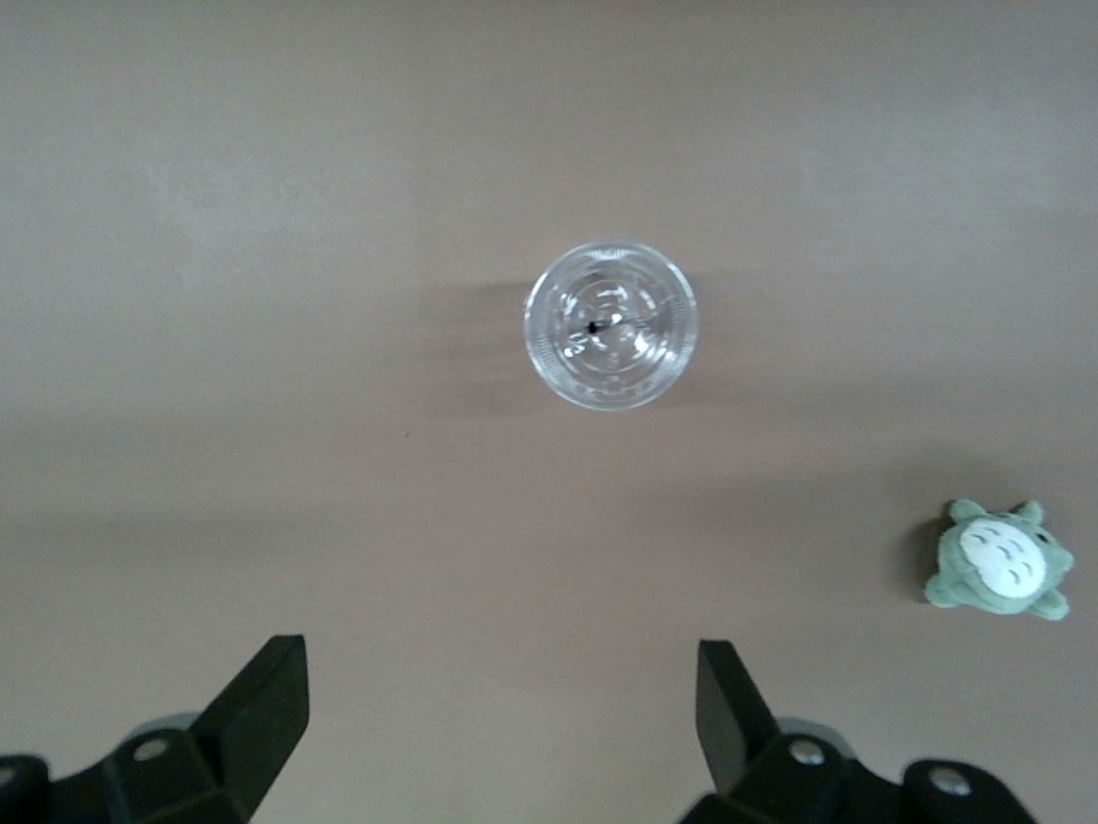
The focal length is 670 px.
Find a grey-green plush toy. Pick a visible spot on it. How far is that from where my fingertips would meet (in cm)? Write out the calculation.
Where the fingertips would meet: at (509, 656), depth ≈ 16.4 cm
Grey-green plush toy: at (1001, 565), depth ≈ 50.0 cm
Ahead = object depth - fingertip depth = 50.0 - 16.4 = 33.6 cm
Right of the fingertips ≈ 35.2 cm
Down from the fingertips ≈ 5.5 cm
Distance = √(ahead² + right² + down²) = √(33.6² + 35.2² + 5.5²) = 49.0 cm
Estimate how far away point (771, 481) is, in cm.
55.3
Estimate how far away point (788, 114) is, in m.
0.489
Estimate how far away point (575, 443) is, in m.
0.543
